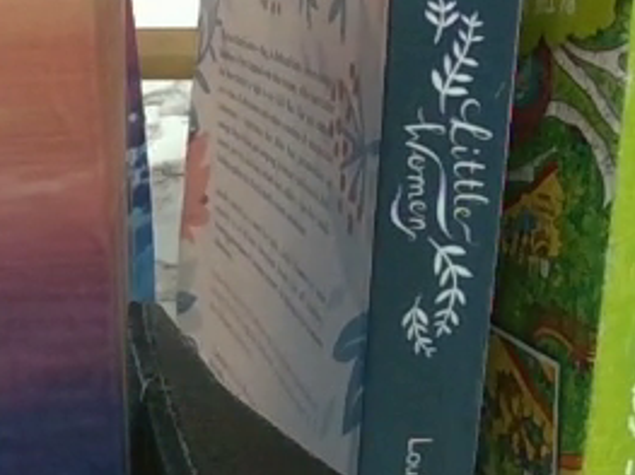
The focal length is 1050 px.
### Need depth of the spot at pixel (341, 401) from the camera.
Around 19.4 cm.

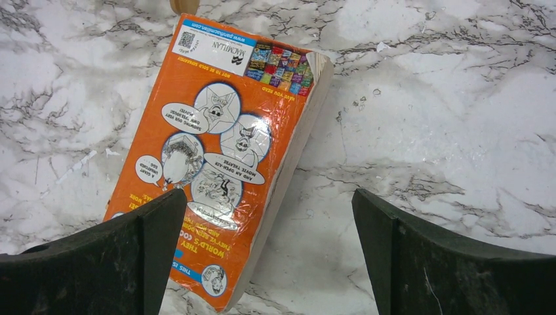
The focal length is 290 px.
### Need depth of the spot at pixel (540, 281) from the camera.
Around 4.7 cm.

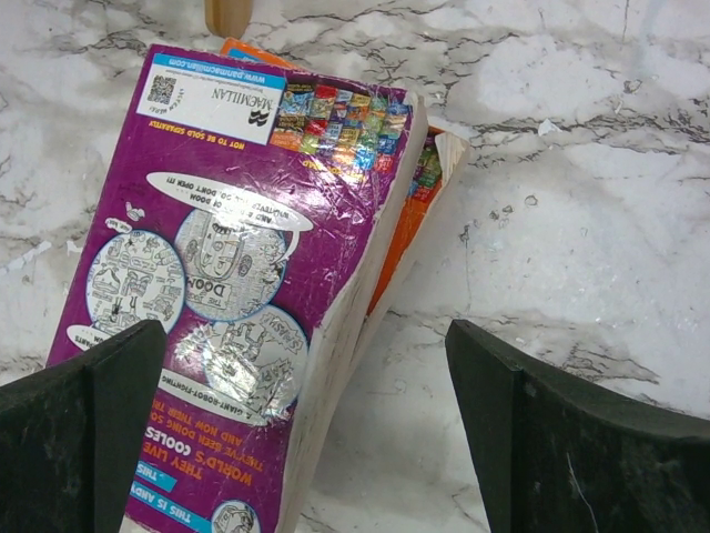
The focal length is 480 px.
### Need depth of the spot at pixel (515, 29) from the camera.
Around 25.1 cm.

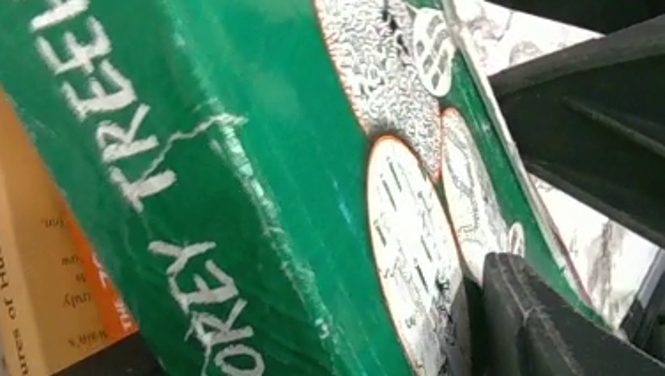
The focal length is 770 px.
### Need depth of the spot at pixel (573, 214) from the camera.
Around 42.8 cm.

